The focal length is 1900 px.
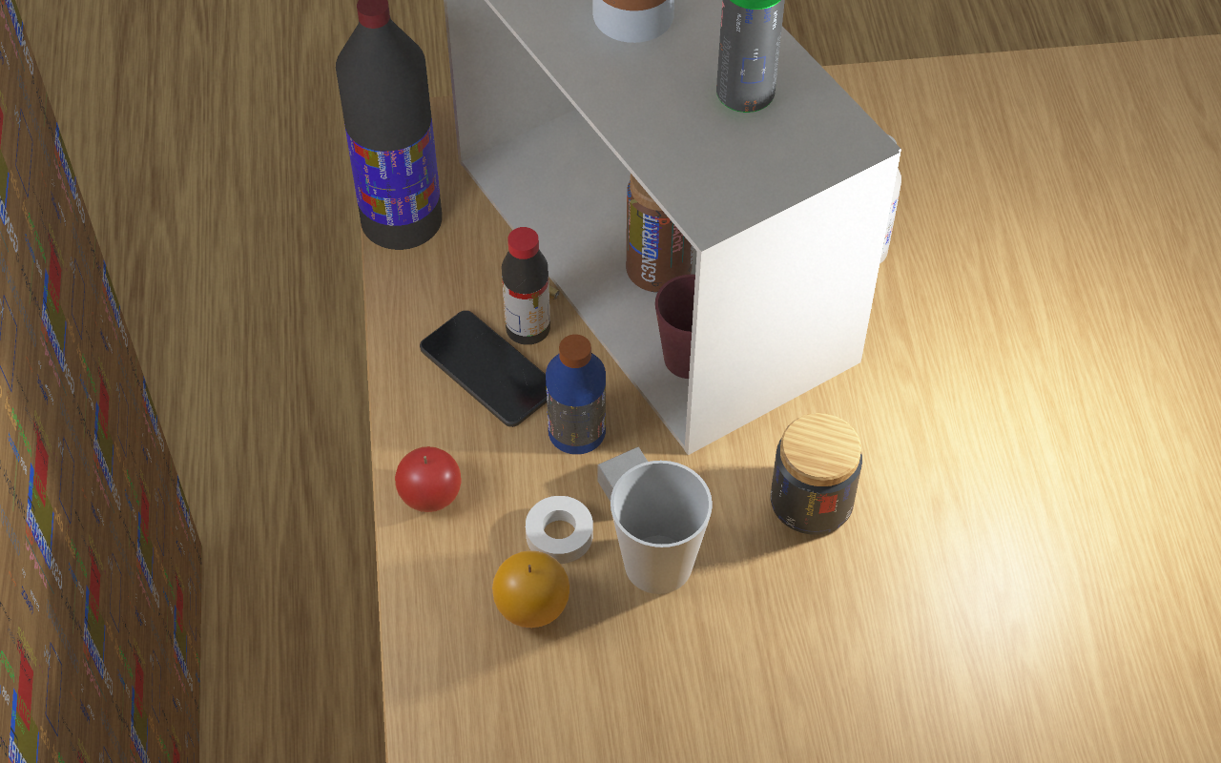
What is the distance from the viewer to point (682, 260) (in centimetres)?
194.3

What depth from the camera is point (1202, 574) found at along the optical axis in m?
1.794

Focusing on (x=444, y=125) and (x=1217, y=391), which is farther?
(x=444, y=125)

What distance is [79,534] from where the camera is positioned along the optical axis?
2056 millimetres

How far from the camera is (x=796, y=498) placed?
1.770 m

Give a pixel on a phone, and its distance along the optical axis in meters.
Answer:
(486, 367), 1.921 meters

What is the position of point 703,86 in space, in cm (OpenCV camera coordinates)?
(8.5, -26.8, 172.4)

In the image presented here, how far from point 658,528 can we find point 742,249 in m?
0.308

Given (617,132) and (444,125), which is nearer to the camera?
(617,132)

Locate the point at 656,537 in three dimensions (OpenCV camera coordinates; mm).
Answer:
(44, 149, 1811)

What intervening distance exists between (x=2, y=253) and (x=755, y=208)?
0.737 metres

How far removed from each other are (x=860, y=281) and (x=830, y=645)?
0.346m

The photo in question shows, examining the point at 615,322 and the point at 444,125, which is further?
the point at 444,125

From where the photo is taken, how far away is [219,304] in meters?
3.167

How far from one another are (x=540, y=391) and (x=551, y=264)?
0.540 feet

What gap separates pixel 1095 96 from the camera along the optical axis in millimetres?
2151

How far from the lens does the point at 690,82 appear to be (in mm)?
1726

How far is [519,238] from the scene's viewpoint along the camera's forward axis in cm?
184.4

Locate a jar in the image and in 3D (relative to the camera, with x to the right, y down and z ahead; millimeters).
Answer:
(816,473), at (189, 84, 1740)
